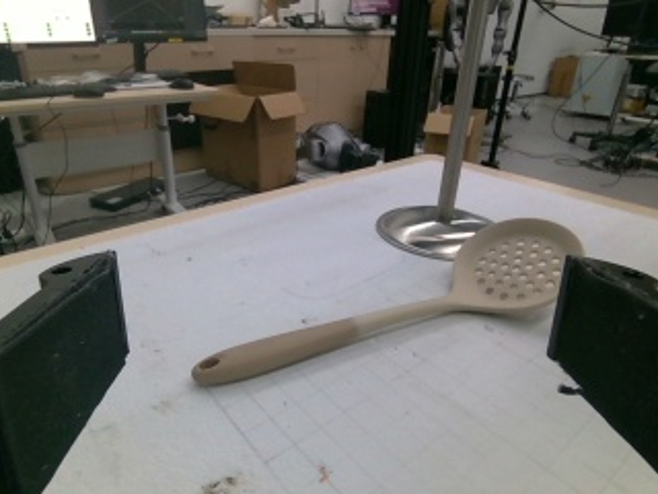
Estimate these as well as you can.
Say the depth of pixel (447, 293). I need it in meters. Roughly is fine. 0.41 meters
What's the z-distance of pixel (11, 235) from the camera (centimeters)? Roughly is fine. 182 centimeters
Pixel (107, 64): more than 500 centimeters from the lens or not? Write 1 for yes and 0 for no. 0
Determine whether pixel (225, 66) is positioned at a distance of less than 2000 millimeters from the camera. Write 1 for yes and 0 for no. 0
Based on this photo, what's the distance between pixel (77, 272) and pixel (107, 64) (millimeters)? 2560 millimeters
